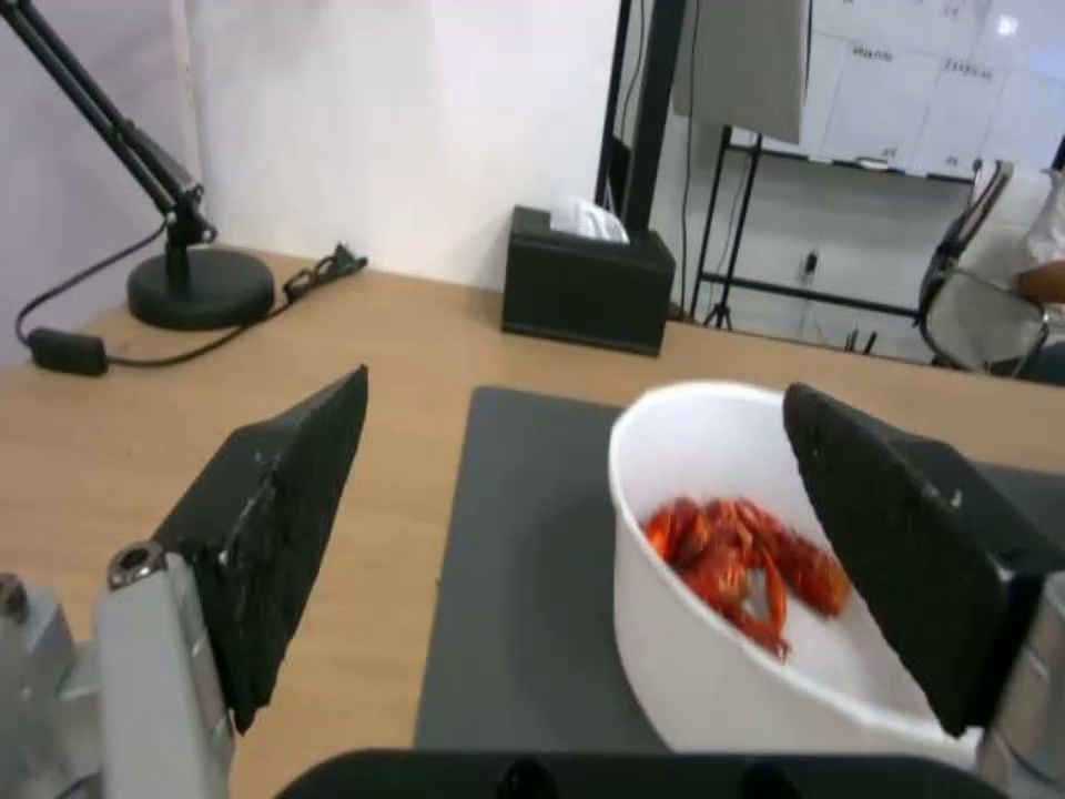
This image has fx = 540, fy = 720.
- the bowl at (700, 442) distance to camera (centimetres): 40.3
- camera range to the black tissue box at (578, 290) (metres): 0.656
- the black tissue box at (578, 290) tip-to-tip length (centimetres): 20.0
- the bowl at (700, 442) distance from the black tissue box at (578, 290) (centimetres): 29.0
